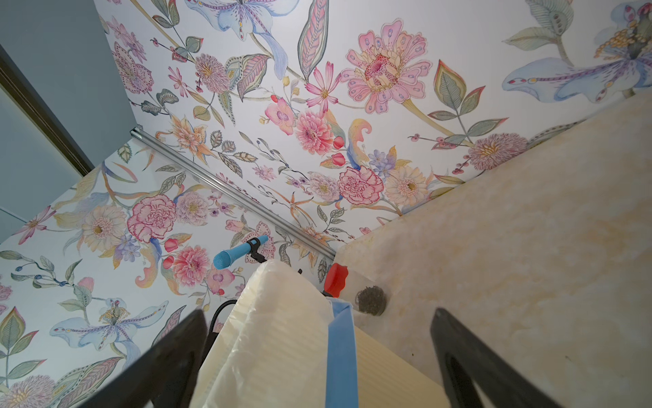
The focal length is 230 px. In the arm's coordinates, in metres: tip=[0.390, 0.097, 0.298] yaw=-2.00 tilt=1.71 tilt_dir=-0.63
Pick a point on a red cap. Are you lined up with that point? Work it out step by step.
Red cap: at (338, 272)
Going straight down, the gripper lands: below the picture
Gap right in the picture ≈ -0.146 m
Gap up in the picture ≈ 0.391 m
Picture right, in the arm's axes = (cos(yaw), sin(yaw)) = (cos(-2.00), sin(-2.00)) = (-0.416, -0.909)
Picture up, in the arm's axes = (-sin(yaw), cos(yaw)) = (0.909, -0.416)
Move = gap right * picture right + gap up * picture up = -0.146 * (-0.416, -0.909) + 0.391 * (0.909, -0.416) = (0.416, -0.030) m
Target = tip + move = (0.390, 0.097) + (0.416, -0.030) = (0.806, 0.067) m
Distance to move = sqrt(0.416^2 + (-0.030)^2) = 0.417 m
Lined up (within 0.02 m)? 0.417 >= 0.02, so no
